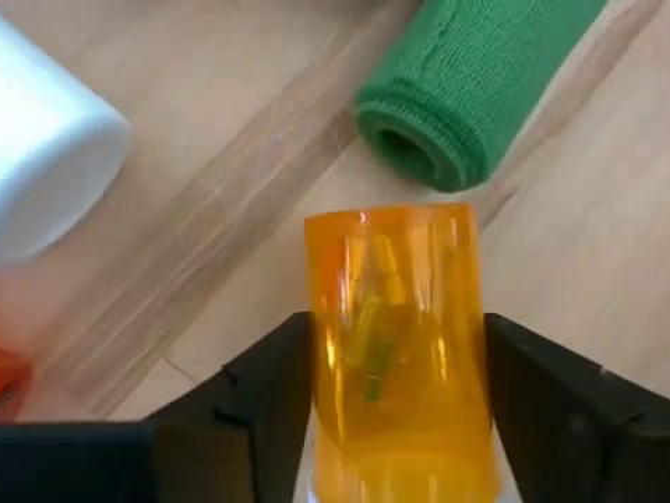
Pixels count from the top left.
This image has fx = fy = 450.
Q: The spot at (387, 382) or the spot at (144, 383), which one's closer?
A: the spot at (387, 382)
Q: Less than 6 centimetres between the lens and the orange pill bottle near (390, 336)? Yes or no?
A: no
Q: Does the spot at (10, 192) or the spot at (17, 398) sit farther from the camera?
A: the spot at (17, 398)
Q: Could you estimate how far the spot at (257, 113) is from the camera in centimeters?
A: roughly 13.2 centimetres
Q: Kindly provide the distance between the spot at (17, 398) and the orange pill bottle near (390, 336). Give it in centimeters.
A: roughly 9.9 centimetres
